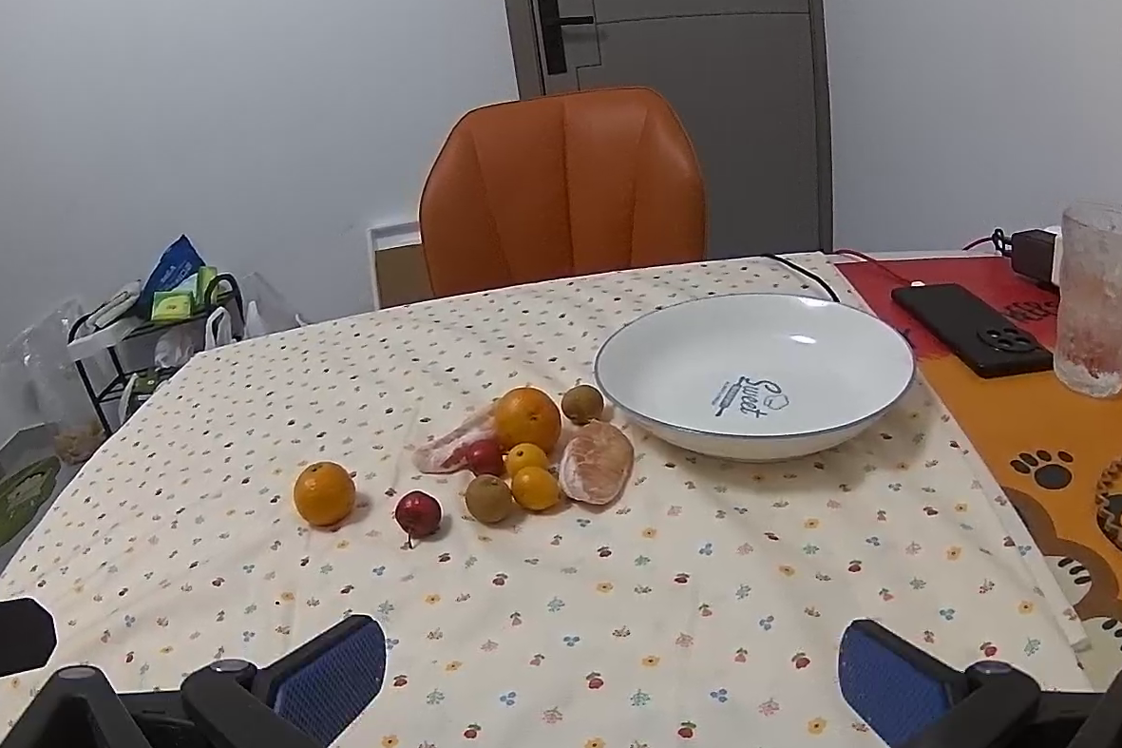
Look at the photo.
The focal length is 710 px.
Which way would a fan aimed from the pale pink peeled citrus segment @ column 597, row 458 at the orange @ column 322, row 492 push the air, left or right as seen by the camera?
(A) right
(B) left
B

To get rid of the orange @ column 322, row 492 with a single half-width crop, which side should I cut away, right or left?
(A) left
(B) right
A

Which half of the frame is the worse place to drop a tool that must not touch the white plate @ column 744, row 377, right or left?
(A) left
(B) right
B

